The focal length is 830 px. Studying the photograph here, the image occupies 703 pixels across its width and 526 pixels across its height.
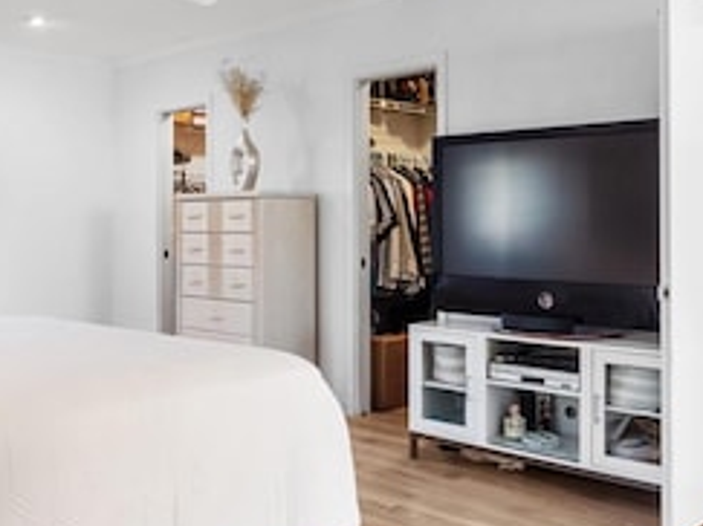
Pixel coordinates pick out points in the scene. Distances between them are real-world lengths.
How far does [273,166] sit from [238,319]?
102 centimetres

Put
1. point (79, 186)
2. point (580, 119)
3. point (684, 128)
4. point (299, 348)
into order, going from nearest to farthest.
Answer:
point (684, 128) → point (580, 119) → point (299, 348) → point (79, 186)

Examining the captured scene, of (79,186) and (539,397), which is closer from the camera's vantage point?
(539,397)

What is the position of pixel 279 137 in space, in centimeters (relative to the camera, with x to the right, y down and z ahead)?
(-46, -80, 516)

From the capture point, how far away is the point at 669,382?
9.69 feet

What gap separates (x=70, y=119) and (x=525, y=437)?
399 cm

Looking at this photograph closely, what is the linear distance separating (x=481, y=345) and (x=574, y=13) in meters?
1.59

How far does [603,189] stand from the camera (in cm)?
351

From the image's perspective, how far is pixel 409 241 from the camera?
5329 mm

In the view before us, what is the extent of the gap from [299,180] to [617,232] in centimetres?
217

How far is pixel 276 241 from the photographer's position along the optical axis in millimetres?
4755

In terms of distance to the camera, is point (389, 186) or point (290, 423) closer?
point (290, 423)

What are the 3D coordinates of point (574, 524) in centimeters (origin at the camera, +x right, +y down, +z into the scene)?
(83, 97, 325)

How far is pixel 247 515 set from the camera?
2.46 meters

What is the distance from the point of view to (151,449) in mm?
2205

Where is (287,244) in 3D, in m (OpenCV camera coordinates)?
(-0.38, -0.12, 4.82)

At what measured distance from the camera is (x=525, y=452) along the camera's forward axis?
371 cm

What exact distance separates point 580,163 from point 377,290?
1.90 m

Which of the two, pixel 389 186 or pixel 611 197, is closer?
pixel 611 197

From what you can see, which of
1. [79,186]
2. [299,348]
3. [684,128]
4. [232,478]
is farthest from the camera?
[79,186]

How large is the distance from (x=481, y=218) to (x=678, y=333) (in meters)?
1.16

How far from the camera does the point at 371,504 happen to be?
3.43 metres

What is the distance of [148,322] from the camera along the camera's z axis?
19.7 feet
